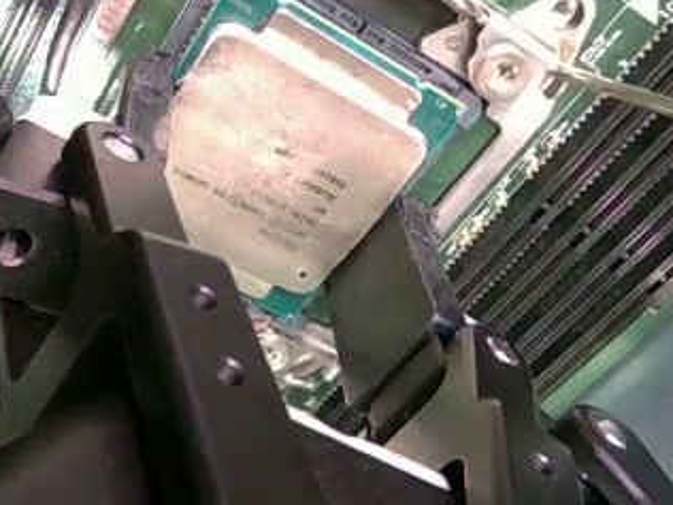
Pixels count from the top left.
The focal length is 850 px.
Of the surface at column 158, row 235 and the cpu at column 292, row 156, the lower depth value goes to the surface at column 158, row 235.
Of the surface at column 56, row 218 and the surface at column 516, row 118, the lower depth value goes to the surface at column 56, row 218.
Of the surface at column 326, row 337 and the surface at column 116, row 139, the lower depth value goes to the surface at column 116, row 139.
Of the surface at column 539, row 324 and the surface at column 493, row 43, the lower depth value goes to the surface at column 493, row 43.
